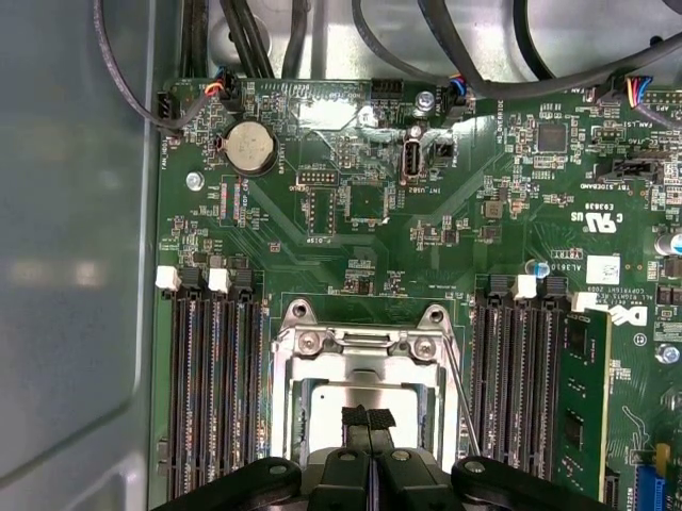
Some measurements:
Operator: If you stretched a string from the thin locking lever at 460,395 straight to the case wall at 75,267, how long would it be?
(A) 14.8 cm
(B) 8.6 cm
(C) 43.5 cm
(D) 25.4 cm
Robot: A
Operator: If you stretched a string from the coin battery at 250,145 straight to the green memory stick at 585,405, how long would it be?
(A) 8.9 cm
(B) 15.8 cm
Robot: B
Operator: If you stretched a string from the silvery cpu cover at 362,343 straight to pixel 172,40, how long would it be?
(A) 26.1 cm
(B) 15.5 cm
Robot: B
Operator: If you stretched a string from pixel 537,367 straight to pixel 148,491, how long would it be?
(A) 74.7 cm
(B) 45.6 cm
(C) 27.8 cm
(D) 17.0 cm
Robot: D
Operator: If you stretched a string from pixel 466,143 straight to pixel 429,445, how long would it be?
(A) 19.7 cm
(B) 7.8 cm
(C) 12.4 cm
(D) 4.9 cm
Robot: C
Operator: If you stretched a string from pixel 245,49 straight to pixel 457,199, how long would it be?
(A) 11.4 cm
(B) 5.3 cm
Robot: A
